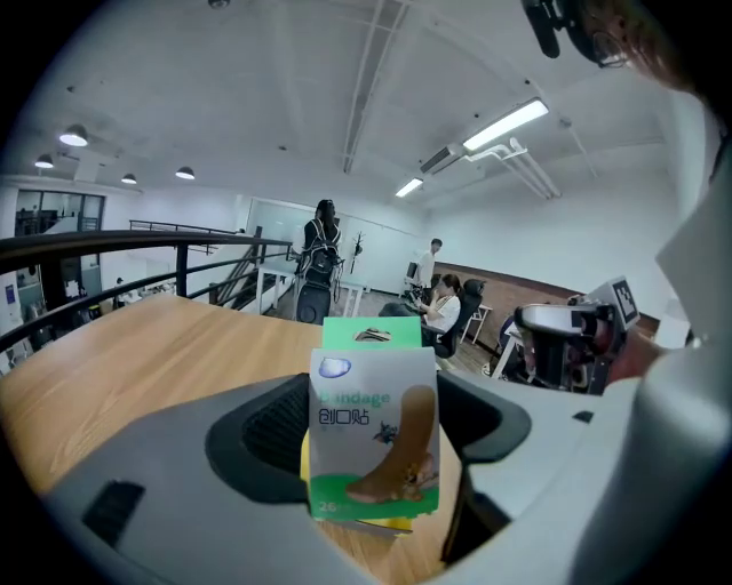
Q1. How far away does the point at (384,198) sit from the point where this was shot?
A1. Around 495.3 centimetres.

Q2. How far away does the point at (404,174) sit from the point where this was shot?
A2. Around 397.3 centimetres.

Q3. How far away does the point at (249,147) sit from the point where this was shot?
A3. Around 336.4 centimetres.

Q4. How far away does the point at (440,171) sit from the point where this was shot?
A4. Around 256.1 centimetres.

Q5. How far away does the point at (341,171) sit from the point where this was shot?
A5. Around 446.1 centimetres.

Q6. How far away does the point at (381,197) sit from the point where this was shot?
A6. Around 492.7 centimetres.

